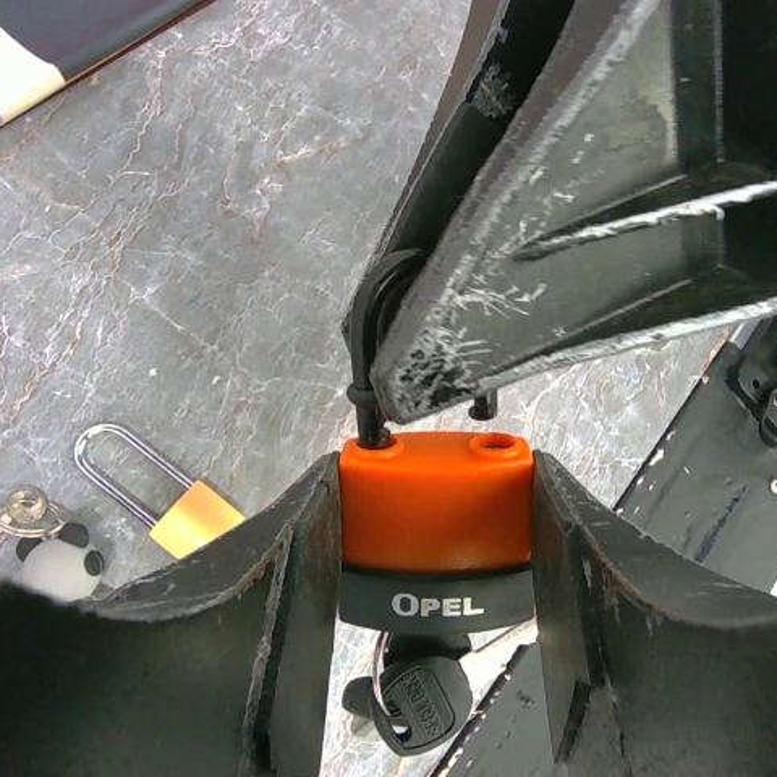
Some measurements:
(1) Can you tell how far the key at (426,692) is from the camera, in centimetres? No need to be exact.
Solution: 14 cm.
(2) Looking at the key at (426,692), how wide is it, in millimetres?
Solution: 24 mm.
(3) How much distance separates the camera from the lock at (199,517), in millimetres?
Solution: 263 mm.
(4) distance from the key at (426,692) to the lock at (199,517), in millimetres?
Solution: 155 mm.
